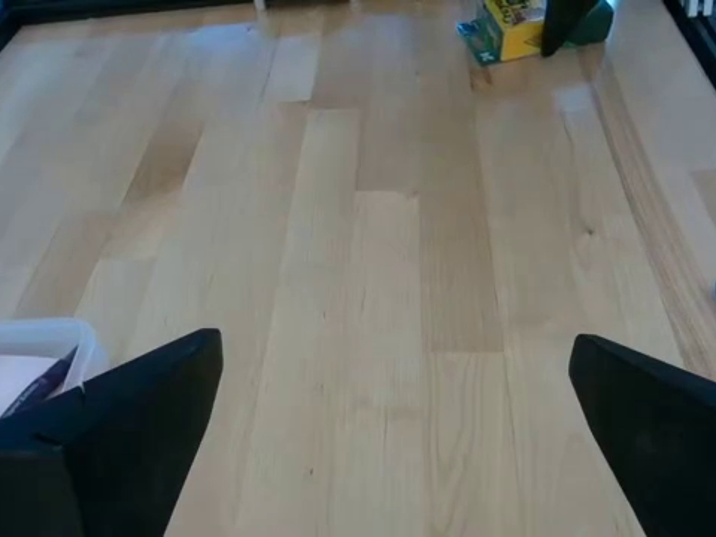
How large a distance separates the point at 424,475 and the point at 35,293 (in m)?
0.30

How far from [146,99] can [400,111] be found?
0.834 ft

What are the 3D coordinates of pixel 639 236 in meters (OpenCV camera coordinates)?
(0.183, -0.021, 0.314)

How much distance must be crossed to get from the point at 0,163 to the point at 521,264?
1.519 ft

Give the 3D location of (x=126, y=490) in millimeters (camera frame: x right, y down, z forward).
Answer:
(-33, 32, 68)

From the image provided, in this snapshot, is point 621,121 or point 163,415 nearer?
point 163,415

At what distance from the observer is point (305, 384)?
0.918 feet

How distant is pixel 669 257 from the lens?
303 mm

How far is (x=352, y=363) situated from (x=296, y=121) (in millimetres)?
239

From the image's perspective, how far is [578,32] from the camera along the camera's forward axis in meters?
0.44

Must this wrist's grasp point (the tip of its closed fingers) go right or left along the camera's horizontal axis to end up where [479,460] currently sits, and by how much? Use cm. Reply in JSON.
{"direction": "right", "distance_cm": 5.3}

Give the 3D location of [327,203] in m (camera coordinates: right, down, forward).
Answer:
(-0.023, -0.049, 0.363)

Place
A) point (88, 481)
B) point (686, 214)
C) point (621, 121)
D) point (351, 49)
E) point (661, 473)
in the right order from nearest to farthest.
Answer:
point (88, 481)
point (661, 473)
point (686, 214)
point (621, 121)
point (351, 49)

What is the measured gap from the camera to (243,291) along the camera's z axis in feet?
1.06

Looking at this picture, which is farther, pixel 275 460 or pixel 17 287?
pixel 17 287

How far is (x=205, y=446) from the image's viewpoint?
0.868 feet

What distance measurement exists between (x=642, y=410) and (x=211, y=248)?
311 mm

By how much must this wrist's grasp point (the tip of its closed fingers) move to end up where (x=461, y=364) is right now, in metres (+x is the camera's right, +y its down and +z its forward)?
(0.050, 0.035, 0.167)

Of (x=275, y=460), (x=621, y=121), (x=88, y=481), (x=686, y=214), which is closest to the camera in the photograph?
(x=88, y=481)

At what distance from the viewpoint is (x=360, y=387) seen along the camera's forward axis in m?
0.28

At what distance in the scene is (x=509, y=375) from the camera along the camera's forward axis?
0.884ft

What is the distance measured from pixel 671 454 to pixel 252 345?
0.25m

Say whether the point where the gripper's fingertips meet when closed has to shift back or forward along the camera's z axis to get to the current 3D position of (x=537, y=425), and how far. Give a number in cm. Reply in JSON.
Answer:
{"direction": "forward", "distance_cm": 14.2}

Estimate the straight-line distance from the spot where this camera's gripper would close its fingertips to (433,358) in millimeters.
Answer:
177

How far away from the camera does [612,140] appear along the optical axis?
1.207 ft

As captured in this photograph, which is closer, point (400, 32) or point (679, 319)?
point (679, 319)

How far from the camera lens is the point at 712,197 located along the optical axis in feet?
1.07
